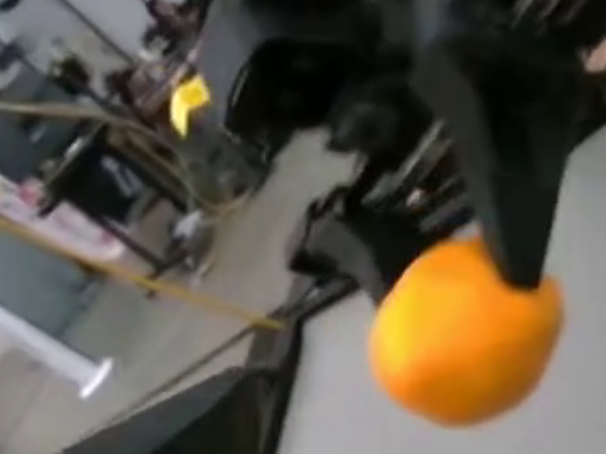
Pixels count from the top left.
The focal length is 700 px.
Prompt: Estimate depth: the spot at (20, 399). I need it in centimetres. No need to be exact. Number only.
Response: 562

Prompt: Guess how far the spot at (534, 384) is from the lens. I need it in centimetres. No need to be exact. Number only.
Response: 19

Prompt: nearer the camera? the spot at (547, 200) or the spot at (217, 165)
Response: spot at (547, 200)

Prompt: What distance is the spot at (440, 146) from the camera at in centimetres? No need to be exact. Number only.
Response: 26

